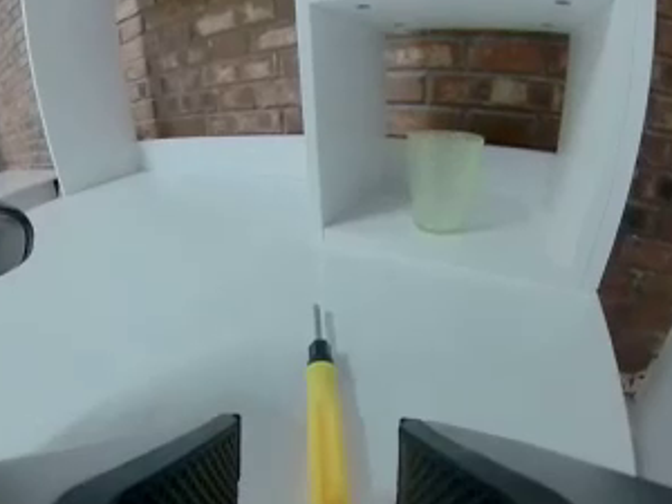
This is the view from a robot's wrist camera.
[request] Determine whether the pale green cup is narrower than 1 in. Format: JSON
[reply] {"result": false}
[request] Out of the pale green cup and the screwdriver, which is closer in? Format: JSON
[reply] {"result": "screwdriver"}
